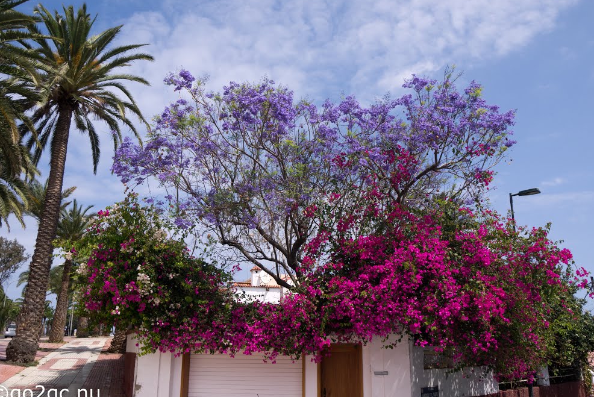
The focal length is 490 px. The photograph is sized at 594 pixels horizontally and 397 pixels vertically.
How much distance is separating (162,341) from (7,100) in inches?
380

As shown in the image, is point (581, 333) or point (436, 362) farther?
point (581, 333)

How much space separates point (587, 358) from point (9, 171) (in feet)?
82.0

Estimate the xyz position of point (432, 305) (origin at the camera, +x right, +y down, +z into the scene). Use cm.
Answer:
(299, 235, 1076)

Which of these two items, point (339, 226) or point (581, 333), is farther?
point (581, 333)

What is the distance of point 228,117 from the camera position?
15210 mm

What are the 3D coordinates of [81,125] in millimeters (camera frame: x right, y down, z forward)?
(-9319, -3155, 21212)

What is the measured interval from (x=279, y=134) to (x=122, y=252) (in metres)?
5.89

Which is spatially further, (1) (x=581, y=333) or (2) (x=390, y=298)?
(1) (x=581, y=333)

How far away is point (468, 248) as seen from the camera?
11731mm

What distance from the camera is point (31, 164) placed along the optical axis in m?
18.4

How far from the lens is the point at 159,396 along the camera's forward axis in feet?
40.4

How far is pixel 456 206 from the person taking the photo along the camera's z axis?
13.2 metres

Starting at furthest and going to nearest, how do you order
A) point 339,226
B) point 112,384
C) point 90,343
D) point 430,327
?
point 90,343 > point 112,384 > point 339,226 > point 430,327

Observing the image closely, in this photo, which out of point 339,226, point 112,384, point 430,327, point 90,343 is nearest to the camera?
point 430,327

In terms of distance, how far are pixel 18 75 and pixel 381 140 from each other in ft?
38.0

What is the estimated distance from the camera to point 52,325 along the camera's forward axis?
99.7ft

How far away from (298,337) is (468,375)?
565cm

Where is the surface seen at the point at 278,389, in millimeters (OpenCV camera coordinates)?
(-497, 5170, 13256)

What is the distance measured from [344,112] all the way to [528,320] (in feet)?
26.2

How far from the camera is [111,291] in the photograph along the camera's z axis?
1104 centimetres

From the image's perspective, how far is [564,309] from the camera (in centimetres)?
1329

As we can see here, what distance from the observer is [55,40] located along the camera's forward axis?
1593 cm
